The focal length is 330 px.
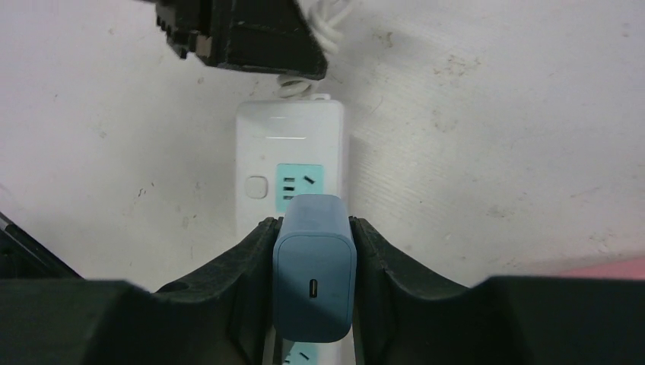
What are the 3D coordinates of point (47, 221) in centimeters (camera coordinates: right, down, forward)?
(-30.1, 4.4, 36.0)

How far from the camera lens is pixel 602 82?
25.7 cm

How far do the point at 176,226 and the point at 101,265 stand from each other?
3.76 inches

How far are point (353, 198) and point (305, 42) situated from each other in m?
0.138

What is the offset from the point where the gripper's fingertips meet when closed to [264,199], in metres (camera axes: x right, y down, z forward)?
(-0.035, -0.006, 0.079)

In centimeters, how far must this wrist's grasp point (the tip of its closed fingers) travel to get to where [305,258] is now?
4.3

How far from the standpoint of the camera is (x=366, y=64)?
301 mm

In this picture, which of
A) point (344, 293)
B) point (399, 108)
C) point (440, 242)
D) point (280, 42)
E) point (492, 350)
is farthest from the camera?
point (399, 108)

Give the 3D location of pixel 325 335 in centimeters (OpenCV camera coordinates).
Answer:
(0.2, 5.3, 11.3)

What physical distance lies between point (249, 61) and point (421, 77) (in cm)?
16.8

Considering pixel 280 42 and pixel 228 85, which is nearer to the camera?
pixel 280 42

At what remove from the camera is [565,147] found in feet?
0.845

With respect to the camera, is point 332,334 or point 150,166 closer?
point 332,334

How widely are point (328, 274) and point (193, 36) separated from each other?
124mm

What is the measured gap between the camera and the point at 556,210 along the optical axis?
25.4 cm

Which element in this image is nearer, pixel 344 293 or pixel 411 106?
pixel 344 293

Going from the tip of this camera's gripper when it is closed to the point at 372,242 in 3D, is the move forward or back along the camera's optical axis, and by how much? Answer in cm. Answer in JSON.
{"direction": "back", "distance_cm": 4.2}

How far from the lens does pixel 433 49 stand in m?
0.289

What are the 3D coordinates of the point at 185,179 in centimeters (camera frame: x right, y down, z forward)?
(-13.3, -0.3, 32.8)

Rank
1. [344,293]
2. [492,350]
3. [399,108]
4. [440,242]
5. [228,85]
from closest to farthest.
[492,350] → [344,293] → [440,242] → [399,108] → [228,85]

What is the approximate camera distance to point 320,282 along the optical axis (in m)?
0.108

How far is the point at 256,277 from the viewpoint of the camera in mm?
93

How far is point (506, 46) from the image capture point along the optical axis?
0.906ft

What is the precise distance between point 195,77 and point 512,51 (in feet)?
0.977

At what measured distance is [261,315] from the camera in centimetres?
9.9

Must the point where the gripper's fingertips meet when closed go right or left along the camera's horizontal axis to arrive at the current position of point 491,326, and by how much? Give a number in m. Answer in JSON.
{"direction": "right", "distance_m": 0.021}

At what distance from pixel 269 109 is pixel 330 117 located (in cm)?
4.3
